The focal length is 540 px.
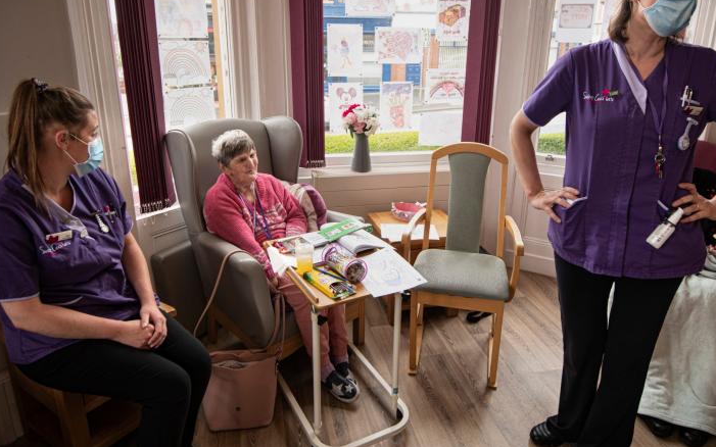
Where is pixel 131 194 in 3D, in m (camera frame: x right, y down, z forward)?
(-1.02, -0.13, 2.44)

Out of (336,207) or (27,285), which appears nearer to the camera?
(27,285)

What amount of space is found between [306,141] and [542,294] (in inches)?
67.5

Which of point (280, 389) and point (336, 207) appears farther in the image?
point (336, 207)

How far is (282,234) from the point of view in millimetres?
2497

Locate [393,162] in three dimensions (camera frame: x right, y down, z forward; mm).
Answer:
(240, -405, 3592)

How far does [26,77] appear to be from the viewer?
1.97 meters

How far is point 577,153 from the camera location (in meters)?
1.64

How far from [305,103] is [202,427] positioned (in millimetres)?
1840

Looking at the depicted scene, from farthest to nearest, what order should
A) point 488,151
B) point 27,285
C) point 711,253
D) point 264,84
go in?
point 264,84, point 488,151, point 711,253, point 27,285

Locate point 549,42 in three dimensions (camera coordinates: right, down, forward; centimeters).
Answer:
(115, -109, 324)

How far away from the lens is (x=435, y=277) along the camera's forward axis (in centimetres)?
237

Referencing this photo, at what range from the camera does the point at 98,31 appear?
2199mm

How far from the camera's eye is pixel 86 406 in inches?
72.8

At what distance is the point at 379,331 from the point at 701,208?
1.73 m

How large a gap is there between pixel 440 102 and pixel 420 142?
292 mm

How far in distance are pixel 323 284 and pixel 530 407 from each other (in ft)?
3.65

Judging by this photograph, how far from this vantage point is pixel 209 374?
182 cm

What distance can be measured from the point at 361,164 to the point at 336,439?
67.9 inches

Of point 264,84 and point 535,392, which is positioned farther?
point 264,84

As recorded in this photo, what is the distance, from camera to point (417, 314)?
2.56 meters

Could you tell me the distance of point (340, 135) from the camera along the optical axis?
3526 mm

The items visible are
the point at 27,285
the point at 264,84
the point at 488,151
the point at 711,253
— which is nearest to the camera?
the point at 27,285
